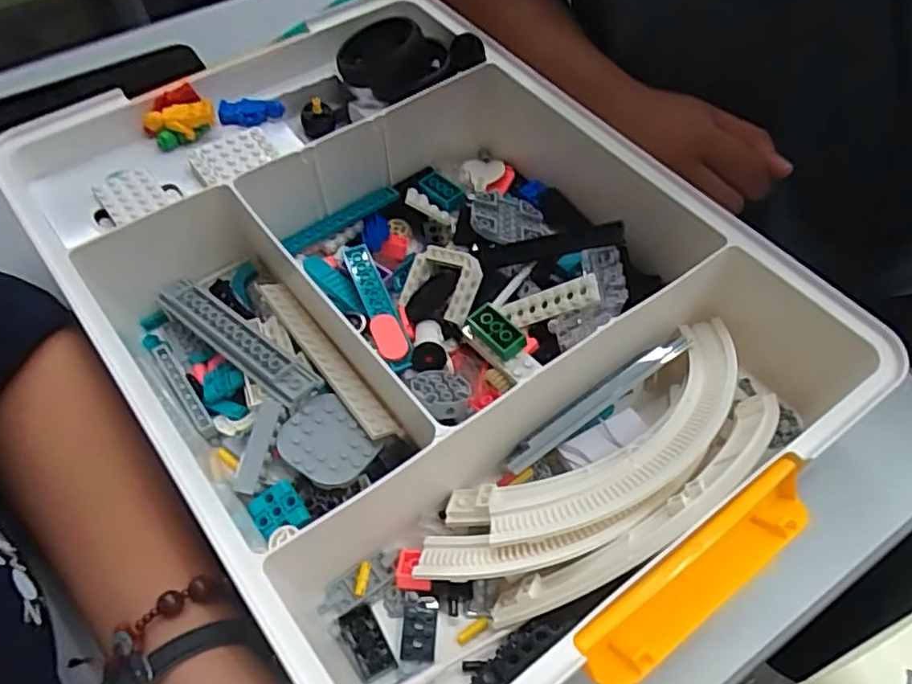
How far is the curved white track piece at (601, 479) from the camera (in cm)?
32.0
